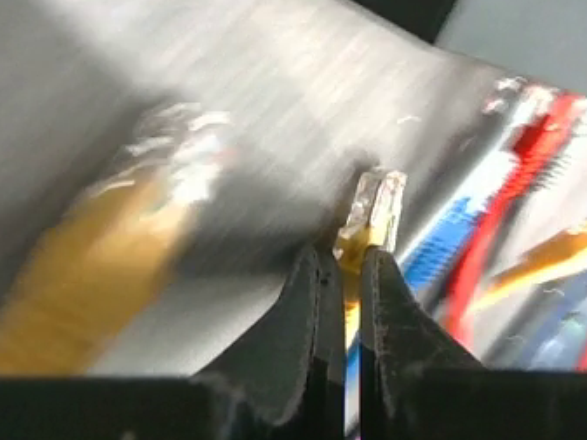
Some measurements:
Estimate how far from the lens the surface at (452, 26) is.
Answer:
The depth is 8.8 centimetres.
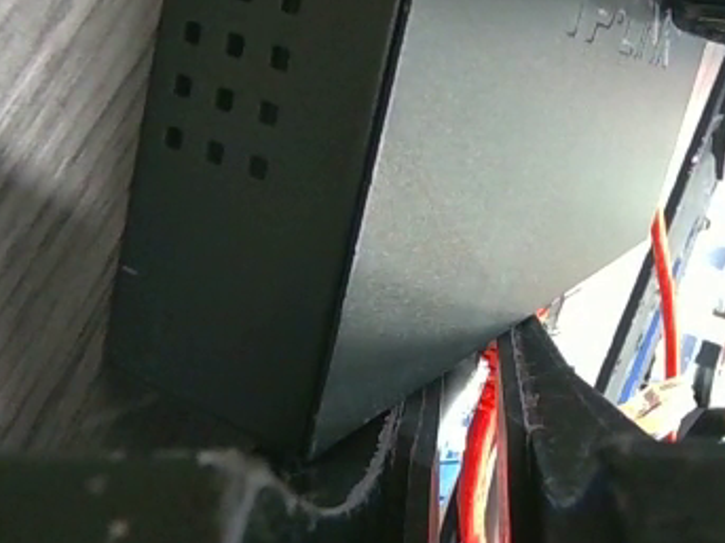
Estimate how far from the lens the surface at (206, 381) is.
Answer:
The depth is 8.2 centimetres.
